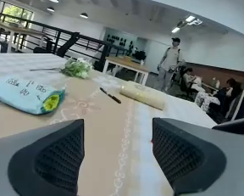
Camera distance of the pouch at pixel (29, 94)?
30.6 cm
Calculate the distance from pixel (24, 108) to the pen at pixel (112, 97).
34.9 cm
Can you tell me whether the pen at pixel (112, 97) or pixel (88, 25) is closer to the camera?
The pen at pixel (112, 97)
What depth does the camera see pixel (96, 26) at?
455.1 cm
Looking at this photo, is pixel (24, 108) or pixel (56, 100) farther from where the picture was taken?
Pixel (56, 100)
